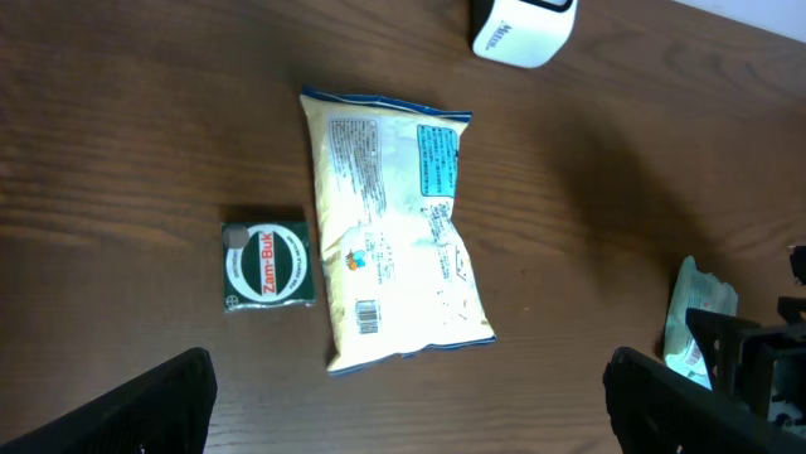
Would you mind estimating how wide the small green square Zam-Buk tin at <267, 246> is, in cm?

6.1

distance camera the small green square Zam-Buk tin at <267, 246>
In cm, please.

29.5

